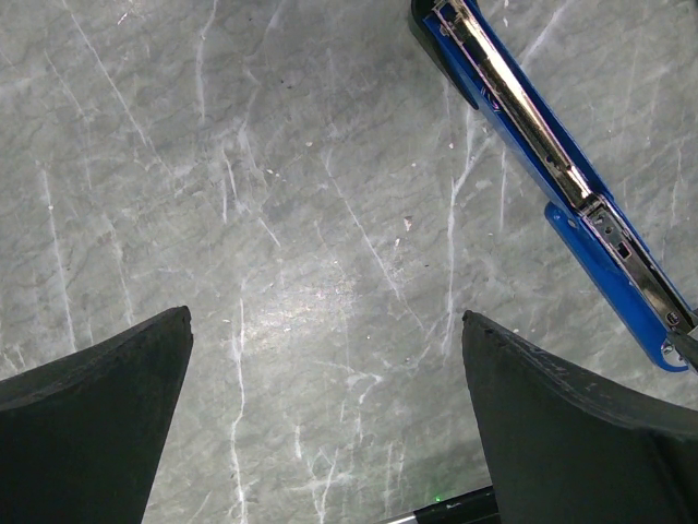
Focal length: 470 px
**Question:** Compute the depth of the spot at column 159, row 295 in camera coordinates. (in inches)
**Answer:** That's 11.2 inches.

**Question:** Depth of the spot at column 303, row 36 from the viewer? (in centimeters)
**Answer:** Close to 24.3 centimeters.

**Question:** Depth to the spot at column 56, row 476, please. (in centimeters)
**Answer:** Looks like 8.0 centimeters.

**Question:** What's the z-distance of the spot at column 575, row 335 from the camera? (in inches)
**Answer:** Looks like 12.1 inches.

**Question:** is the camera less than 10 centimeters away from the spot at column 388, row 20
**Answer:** No

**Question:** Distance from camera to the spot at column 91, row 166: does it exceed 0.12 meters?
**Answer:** Yes

